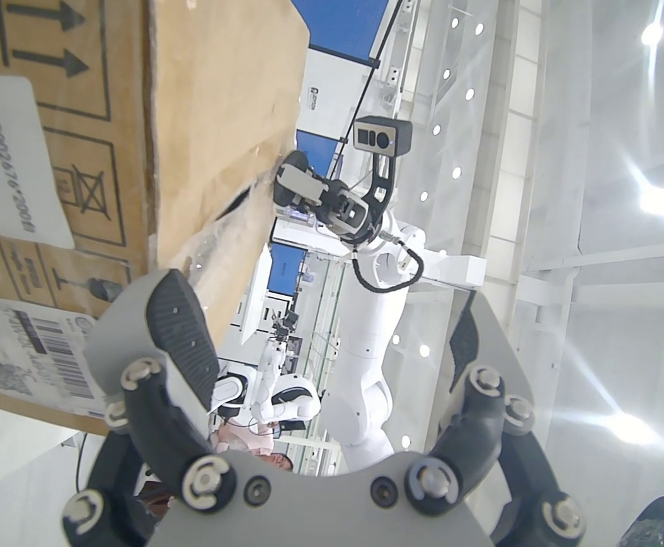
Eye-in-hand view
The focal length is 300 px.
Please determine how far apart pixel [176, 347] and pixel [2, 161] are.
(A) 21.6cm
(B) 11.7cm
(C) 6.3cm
(C)
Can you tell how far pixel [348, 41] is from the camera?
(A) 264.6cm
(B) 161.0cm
(A)
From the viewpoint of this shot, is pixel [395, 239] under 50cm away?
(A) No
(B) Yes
(B)
